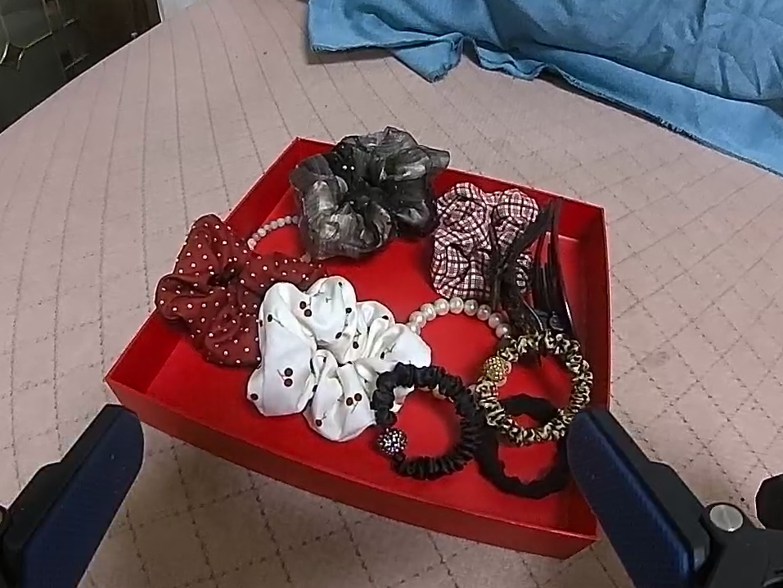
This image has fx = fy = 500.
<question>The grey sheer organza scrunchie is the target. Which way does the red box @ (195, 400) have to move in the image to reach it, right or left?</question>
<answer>Right</answer>
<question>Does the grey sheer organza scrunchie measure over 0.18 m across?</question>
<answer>No</answer>
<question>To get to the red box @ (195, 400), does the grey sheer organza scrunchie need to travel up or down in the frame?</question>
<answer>Down</answer>
